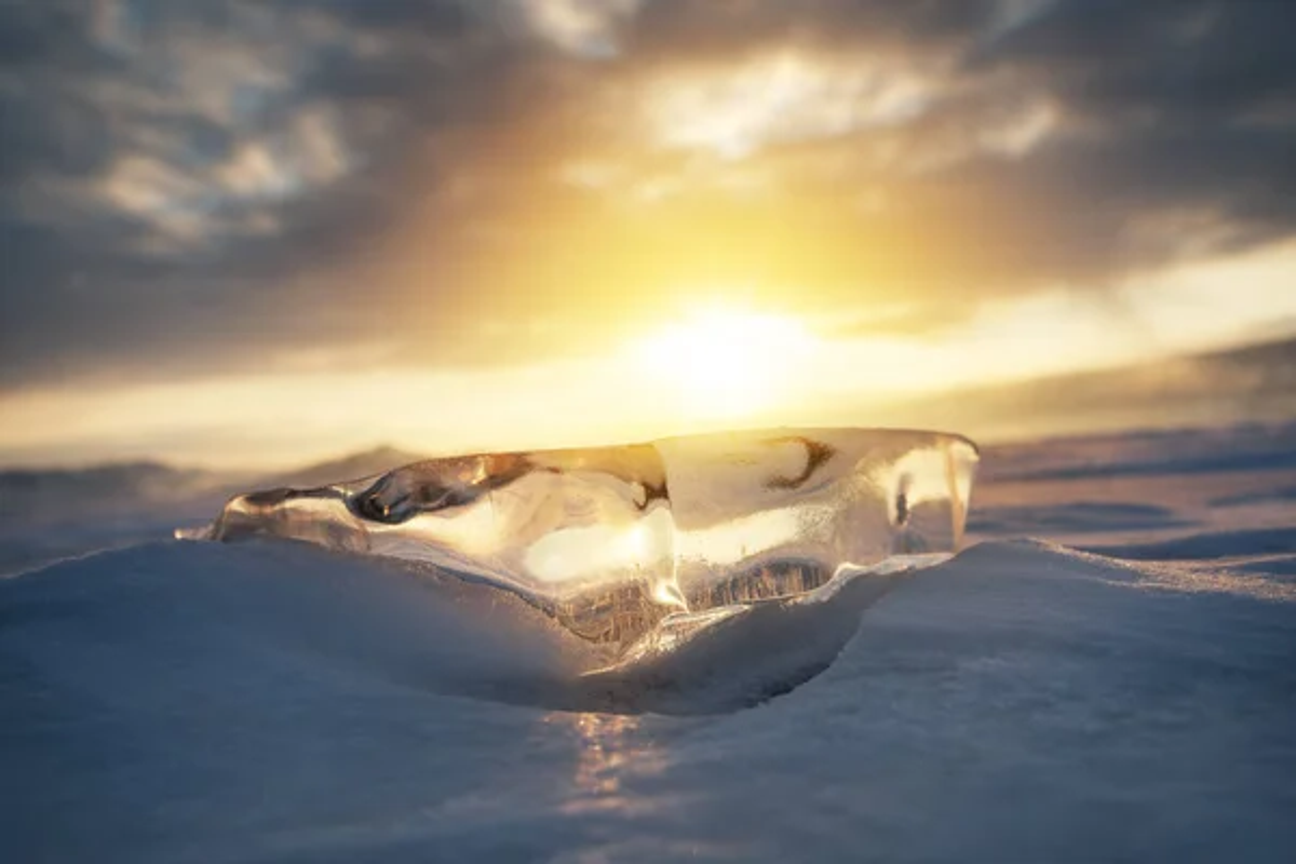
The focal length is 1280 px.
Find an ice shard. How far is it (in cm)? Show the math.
Location: (646, 521)
Edge pixels: (186, 534), (964, 508)
Span in the image = √((964 - 186)² + (534 - 508)²) = 778 px
Physical span ≈ 35.0 cm
Depth = focal length × physical span / span in the image = 1280 × 35.0 / 778 = 57.6 cm
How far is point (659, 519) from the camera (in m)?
0.574
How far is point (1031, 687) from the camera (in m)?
0.443
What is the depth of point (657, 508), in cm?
57.2
